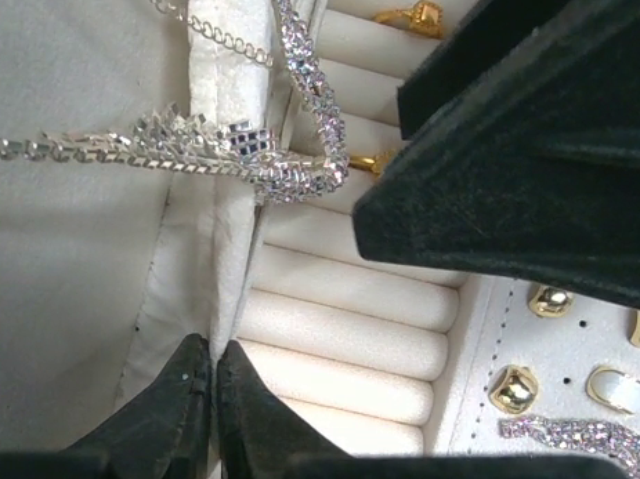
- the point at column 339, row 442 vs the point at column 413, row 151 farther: The point at column 339, row 442
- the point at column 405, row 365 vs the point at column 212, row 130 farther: The point at column 405, row 365
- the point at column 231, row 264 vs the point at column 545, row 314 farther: The point at column 545, row 314
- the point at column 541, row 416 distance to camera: 17 cm
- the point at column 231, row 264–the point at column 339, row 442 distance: 7 cm
